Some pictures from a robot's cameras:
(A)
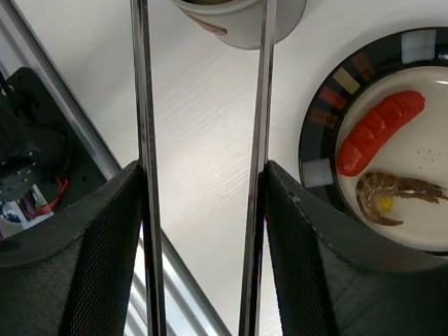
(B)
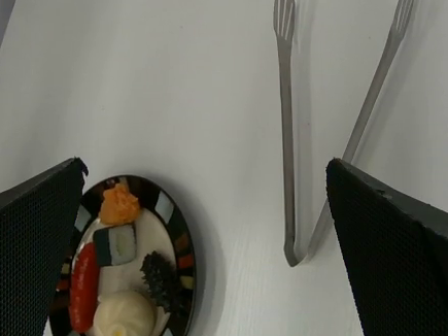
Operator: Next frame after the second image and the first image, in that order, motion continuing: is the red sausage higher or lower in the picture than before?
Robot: higher
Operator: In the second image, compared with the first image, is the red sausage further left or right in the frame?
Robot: left
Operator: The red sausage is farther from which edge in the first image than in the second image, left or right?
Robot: left
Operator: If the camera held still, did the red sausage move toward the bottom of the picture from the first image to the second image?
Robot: yes
